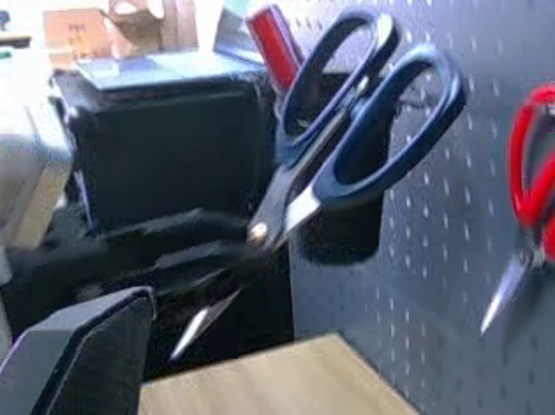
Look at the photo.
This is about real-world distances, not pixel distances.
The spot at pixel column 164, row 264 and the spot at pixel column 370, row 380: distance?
About 331 millimeters.

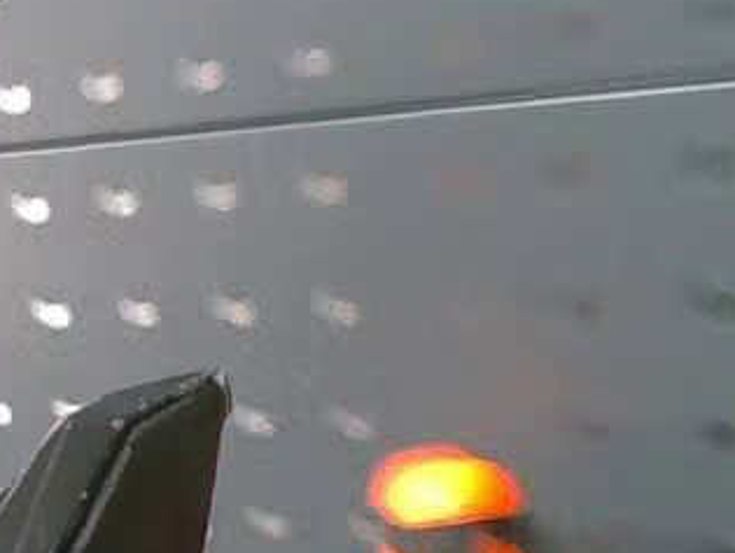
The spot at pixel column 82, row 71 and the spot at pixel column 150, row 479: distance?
About 169 millimeters.

